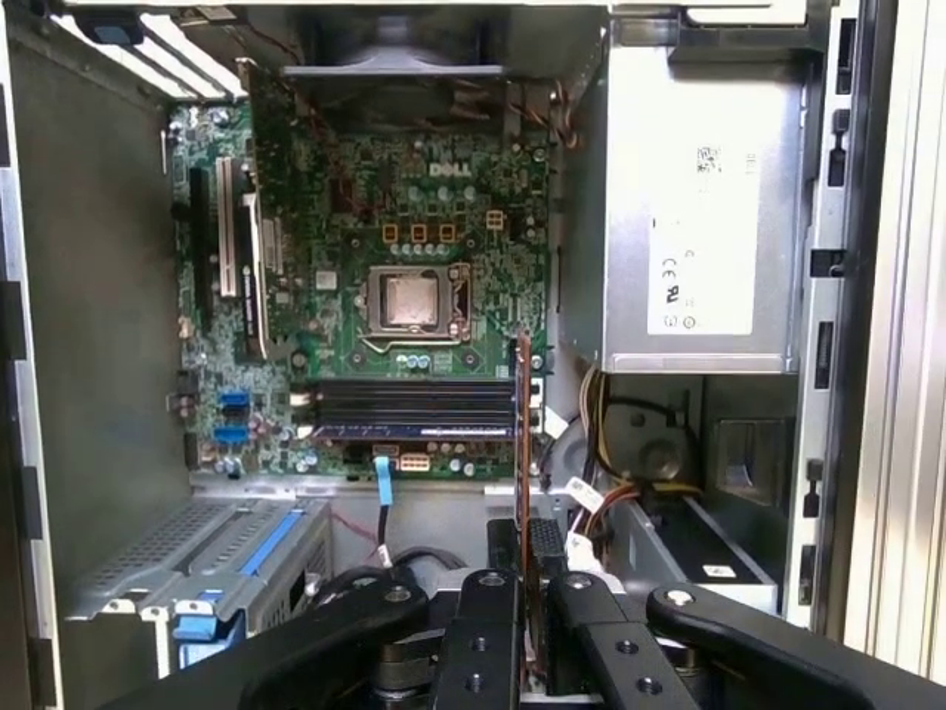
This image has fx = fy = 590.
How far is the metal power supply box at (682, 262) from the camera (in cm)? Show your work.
True span ≈ 12.1 cm
Edges: (680, 372), (688, 66)
Span in pixels = sqrt((688 - 680)^2 + (372 - 66)^2) = 306 px
Distance from the camera = focal length * true span / span in pixels = 590 * 12.1 / 306 = 23.3 cm
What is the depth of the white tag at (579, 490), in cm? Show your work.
True span ≈ 2.4 cm
Edges: (568, 481), (599, 506)
Span in pixels = sqrt((599 - 568)^2 + (506 - 481)^2) = 40 px
Distance from the camera = focal length * true span / span in pixels = 590 * 2.4 / 40 = 35.4 cm
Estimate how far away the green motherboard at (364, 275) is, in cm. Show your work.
True span ≈ 24.3 cm
Edges: (180, 274), (548, 276)
Span in pixels = sqrt((548 - 180)^2 + (276 - 274)^2) = 368 px
Distance from the camera = focal length * true span / span in pixels = 590 * 24.3 / 368 = 39.0 cm
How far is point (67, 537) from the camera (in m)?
0.28
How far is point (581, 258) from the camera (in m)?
0.30
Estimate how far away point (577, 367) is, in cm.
39.4
